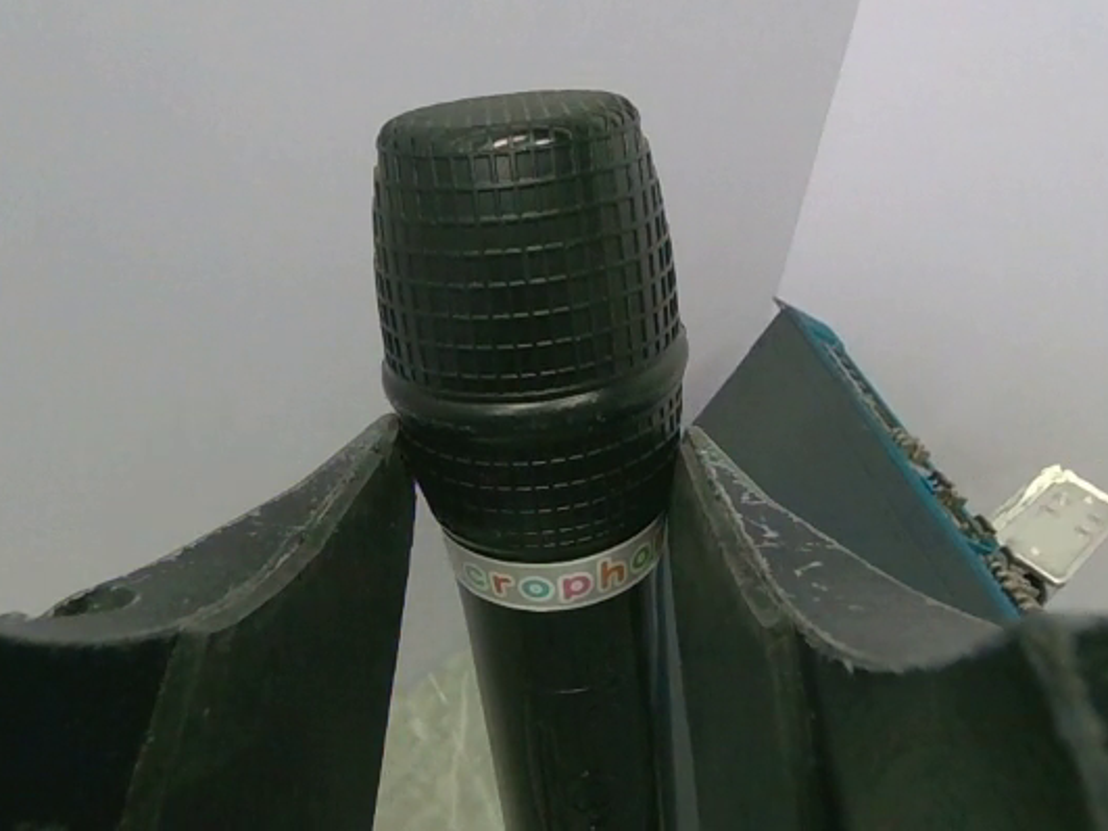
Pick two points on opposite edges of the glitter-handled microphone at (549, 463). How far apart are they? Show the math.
Actual size ≈ 3.8 cm
Edge pixels: (414, 474), (674, 454)
Size in pixels = √((674 − 414)² + (474 − 454)²) = 261 px
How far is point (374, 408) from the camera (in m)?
0.497
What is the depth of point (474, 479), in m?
0.126
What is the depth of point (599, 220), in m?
0.115
